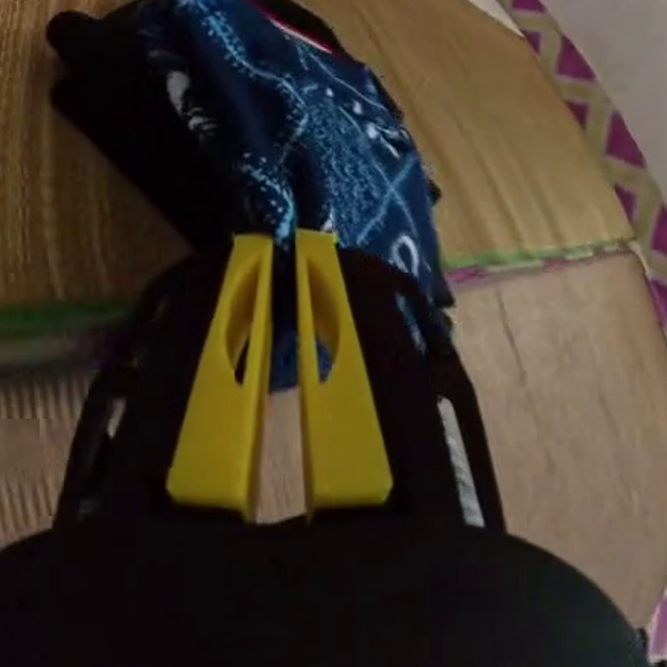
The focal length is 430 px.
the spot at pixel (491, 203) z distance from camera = 23.1 in
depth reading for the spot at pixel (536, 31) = 63.3 in
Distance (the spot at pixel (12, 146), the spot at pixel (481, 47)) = 44.7 in
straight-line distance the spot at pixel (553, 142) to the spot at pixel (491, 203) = 24.1 in
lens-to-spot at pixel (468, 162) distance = 23.1 in
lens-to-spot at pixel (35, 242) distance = 8.2 in
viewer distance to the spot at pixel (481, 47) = 36.9 in
